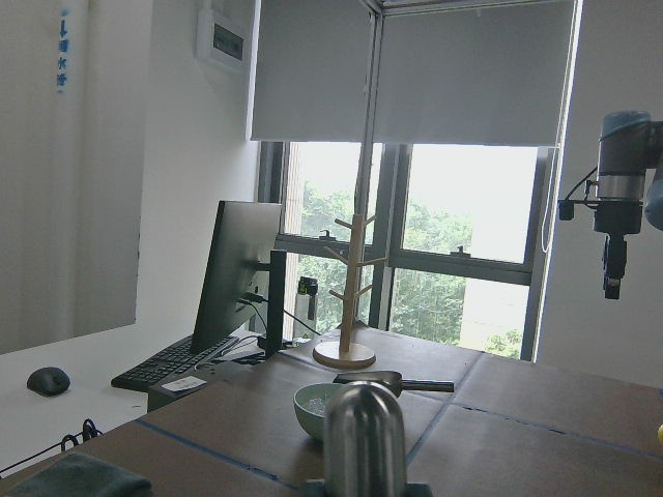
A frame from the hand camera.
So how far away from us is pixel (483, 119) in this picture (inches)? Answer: I'd say 94.6 in.
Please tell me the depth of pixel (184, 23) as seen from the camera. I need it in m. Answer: Roughly 2.417 m from the viewpoint.
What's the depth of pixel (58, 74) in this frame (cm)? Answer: Around 229.6 cm.
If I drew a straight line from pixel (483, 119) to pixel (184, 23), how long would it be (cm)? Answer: Around 157.0 cm, point to point.
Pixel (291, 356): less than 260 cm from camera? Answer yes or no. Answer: yes
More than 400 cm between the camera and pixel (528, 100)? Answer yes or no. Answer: no
